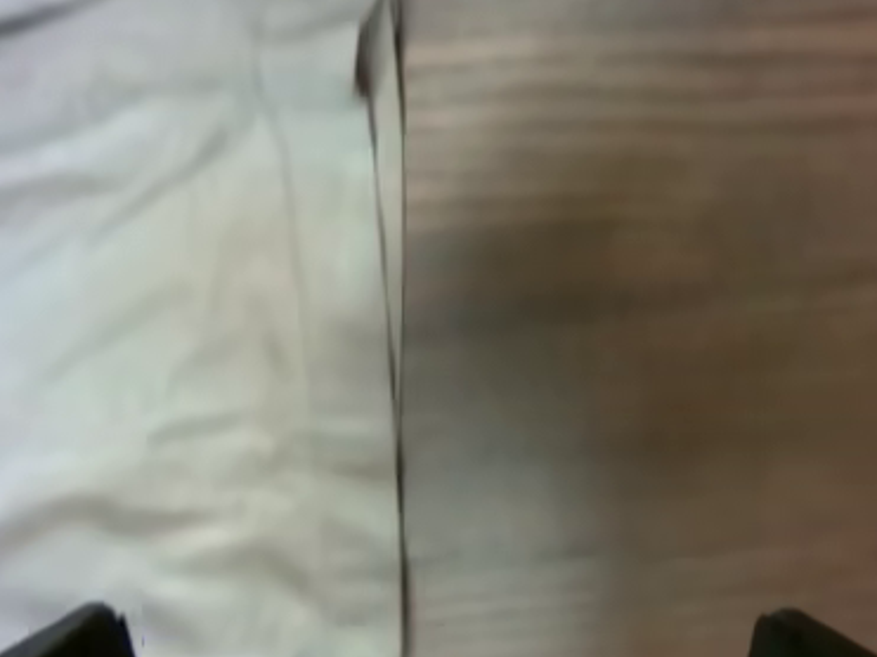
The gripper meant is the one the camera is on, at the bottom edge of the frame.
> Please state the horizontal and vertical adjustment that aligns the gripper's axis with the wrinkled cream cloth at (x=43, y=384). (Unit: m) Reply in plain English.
The in-plane displacement from the gripper axis to the wrinkled cream cloth at (x=43, y=384) amounts to 0.137 m left and 0.044 m down.
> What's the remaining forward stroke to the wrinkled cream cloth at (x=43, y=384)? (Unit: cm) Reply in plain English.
Ignoring sideways offset, the wrinkled cream cloth at (x=43, y=384) is ahead of the fingertips along the tool axis by 16.6 cm.
